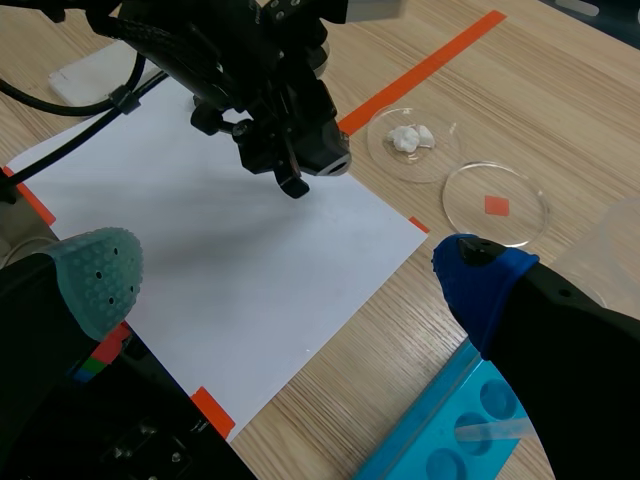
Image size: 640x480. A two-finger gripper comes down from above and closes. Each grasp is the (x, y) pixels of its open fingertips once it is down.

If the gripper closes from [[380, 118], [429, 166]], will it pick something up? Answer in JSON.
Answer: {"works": true}

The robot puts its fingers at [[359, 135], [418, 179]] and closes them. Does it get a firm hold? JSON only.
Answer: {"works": false, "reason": "misses"}

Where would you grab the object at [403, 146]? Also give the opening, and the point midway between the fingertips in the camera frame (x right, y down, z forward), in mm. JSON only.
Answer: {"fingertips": [[383, 154], [434, 127]], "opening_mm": 63, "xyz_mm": [78, -91, 366]}

